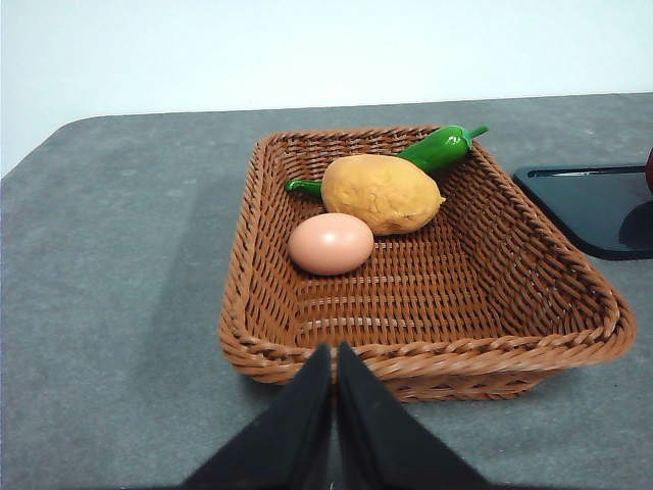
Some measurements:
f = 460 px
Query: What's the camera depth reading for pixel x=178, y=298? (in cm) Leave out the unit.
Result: 33.0
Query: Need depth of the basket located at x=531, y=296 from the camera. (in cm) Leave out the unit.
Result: 27.6
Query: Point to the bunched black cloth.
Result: Not found
